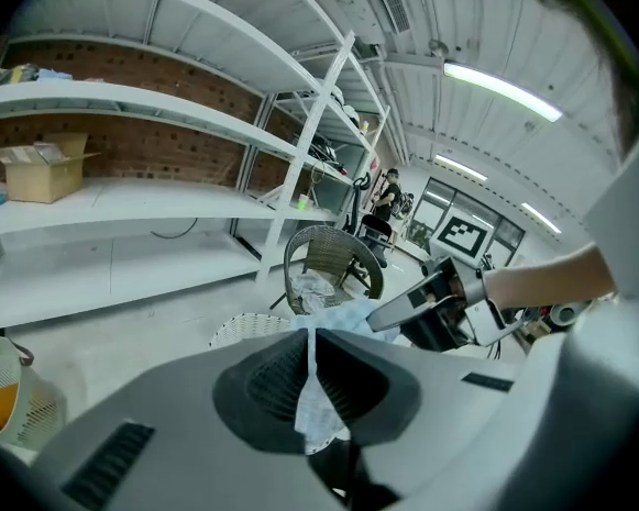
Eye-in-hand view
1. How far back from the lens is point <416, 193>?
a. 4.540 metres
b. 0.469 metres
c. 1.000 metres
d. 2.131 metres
a.
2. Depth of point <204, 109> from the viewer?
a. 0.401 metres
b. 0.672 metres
a.
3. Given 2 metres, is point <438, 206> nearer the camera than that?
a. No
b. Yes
a.
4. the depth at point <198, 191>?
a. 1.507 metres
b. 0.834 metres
b.
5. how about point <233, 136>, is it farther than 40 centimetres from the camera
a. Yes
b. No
a.
